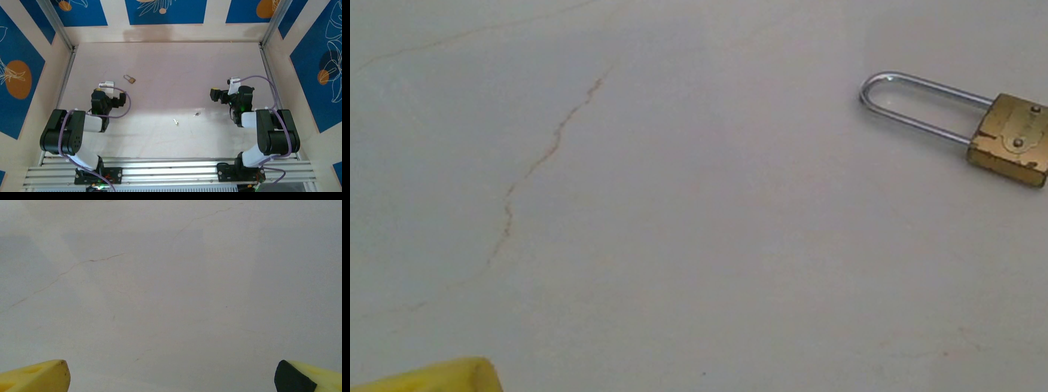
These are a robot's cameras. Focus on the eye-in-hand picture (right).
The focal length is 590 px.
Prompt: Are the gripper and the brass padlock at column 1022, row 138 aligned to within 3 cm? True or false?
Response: False

